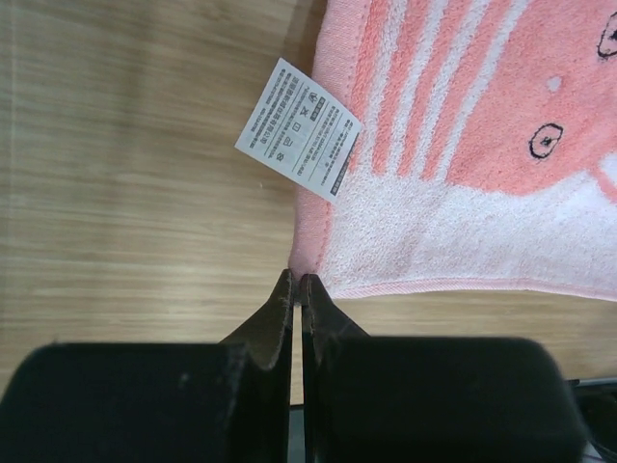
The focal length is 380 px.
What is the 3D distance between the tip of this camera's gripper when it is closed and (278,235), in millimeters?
52

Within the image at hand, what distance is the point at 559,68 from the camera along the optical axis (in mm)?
177

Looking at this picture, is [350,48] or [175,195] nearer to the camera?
[350,48]

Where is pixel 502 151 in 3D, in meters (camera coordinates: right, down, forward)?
(0.099, -0.042, 0.192)

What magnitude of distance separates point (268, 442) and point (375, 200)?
144 millimetres

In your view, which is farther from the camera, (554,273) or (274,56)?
(554,273)

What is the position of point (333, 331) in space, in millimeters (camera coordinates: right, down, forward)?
(5, 23, 87)

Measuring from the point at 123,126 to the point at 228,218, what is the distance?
0.060 metres

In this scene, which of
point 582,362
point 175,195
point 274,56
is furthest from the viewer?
point 582,362

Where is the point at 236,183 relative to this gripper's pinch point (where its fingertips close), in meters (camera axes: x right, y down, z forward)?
(-0.030, -0.041, 0.023)

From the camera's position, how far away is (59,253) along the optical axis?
6.69 inches

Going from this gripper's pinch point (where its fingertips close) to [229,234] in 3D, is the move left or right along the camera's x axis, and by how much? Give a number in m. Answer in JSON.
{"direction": "left", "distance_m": 0.036}

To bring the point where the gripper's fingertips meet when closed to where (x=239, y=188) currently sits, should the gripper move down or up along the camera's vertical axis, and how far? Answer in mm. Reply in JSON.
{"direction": "up", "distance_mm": 39}

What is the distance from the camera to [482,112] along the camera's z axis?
17.8 cm

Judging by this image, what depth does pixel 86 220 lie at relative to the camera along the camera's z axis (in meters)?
0.164

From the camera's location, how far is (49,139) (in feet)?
0.463

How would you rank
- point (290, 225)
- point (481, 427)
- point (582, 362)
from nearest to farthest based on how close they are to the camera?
point (481, 427) < point (290, 225) < point (582, 362)

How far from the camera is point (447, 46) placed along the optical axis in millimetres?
157

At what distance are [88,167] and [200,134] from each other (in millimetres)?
46

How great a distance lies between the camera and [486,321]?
302 mm

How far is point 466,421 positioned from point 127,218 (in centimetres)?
16.9

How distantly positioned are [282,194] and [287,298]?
8.1 cm

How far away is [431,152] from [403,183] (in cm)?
1.9

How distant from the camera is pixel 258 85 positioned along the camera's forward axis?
5.87 inches

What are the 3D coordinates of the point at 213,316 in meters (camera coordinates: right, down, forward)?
(-0.056, 0.048, 0.219)

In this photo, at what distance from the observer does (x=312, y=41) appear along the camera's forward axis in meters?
0.145

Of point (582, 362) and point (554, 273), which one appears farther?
point (582, 362)
